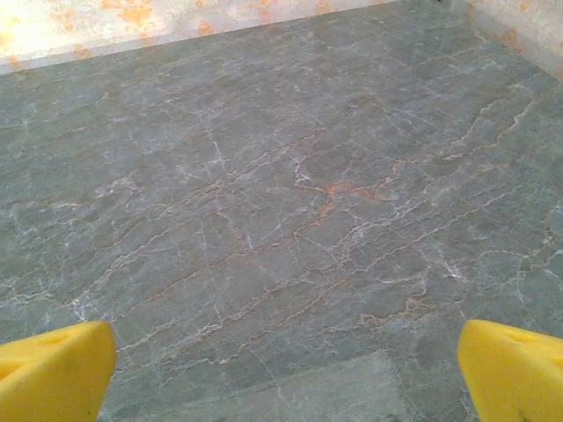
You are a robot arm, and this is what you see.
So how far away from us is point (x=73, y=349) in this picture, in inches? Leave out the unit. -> 3.0
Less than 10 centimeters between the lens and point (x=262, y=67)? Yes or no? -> no
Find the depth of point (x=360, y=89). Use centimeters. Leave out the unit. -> 28.4
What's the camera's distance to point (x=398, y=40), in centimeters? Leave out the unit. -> 33.7
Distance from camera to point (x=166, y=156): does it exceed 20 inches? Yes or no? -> no
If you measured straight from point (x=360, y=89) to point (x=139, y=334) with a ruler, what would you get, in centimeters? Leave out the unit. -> 24.0
